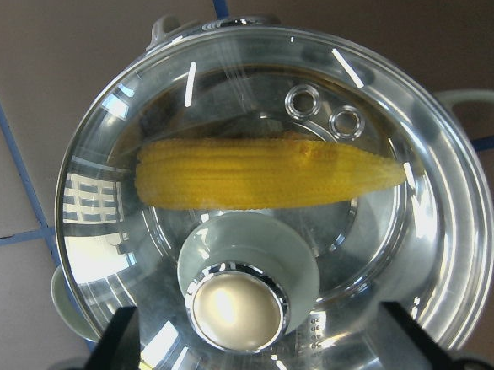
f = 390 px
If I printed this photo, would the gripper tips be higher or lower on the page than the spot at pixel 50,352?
higher
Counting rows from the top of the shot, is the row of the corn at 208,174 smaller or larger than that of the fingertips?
smaller
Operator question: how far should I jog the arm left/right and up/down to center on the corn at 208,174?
left by 24 mm; up by 46 mm
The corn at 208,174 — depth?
roughly 249 mm
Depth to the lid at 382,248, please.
roughly 272 mm
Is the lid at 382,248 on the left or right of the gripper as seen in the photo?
right
